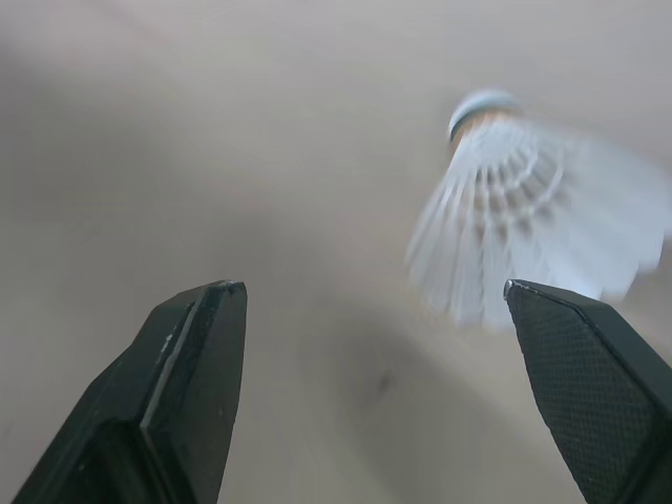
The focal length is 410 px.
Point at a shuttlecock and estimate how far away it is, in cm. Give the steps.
Pixel: (534, 231)
Edges: (437, 187), (632, 280)
Span in the image = sqrt((632 - 437)^2 + (280 - 187)^2) = 216 px
Physical span ≈ 7.3 cm
Distance = focal length * physical span / span in the image = 410 * 7.3 / 216 = 13.9 cm
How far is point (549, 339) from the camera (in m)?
0.080
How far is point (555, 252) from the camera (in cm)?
14.4
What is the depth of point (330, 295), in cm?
12.7
